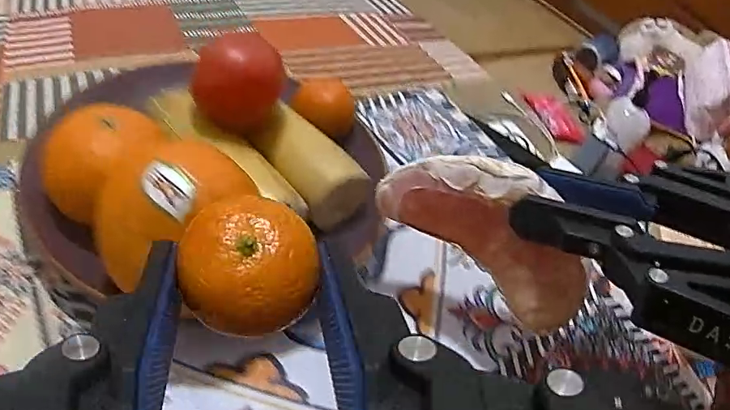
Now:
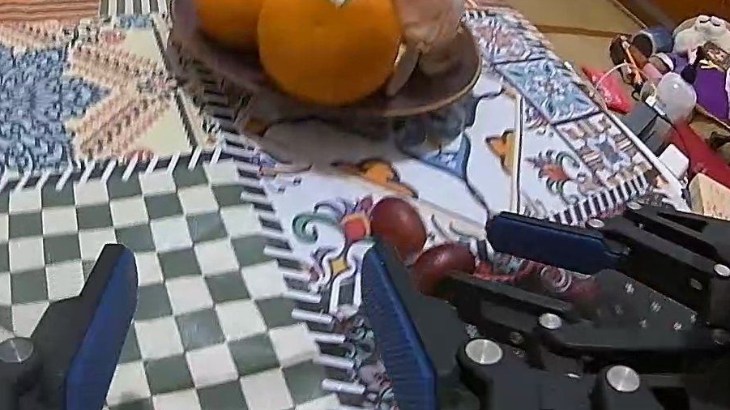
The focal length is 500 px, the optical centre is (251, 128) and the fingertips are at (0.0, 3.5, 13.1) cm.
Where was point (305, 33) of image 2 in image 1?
[143, 244]
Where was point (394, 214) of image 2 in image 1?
out of view
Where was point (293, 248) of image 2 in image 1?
out of view
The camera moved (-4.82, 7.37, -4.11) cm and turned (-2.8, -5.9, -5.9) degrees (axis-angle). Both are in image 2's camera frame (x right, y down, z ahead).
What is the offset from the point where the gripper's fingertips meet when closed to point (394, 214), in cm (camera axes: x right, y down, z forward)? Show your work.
In image 1: out of view, so can't triangulate
Depth by eye ≈ 20.0 cm
Right of the camera ≈ 5.9 cm
Down from the camera ≈ 3.6 cm
Offset = (right, down, depth) − fingertips = (5.9, 3.6, 20.0) − (0.0, 3.5, 13.1) = (5.9, 0.1, 6.9) cm
Between the fingers? no
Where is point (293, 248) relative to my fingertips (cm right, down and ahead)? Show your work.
In image 1: out of view, so can't triangulate
Depth by eye ≈ 20.0 cm
Right of the camera = (x − centre x) × depth / focal length = (293 − 251) × 20.0 / 500 = 1.7 cm
Down from the camera = (y − centre y) × depth / focal length = (248 − 128) × 20.0 / 500 = 4.8 cm
Offset = (right, down, depth) − fingertips = (1.7, 4.8, 20.0) − (0.0, 3.5, 13.1) = (1.7, 1.3, 6.9) cm
Between the fingers? no
